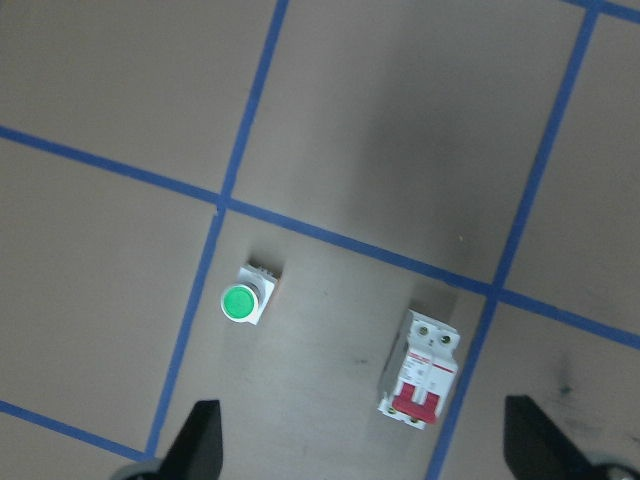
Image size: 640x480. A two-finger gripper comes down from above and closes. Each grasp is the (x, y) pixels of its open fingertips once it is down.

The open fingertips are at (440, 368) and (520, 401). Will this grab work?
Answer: No

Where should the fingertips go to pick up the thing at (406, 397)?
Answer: [[382, 354], [454, 386]]

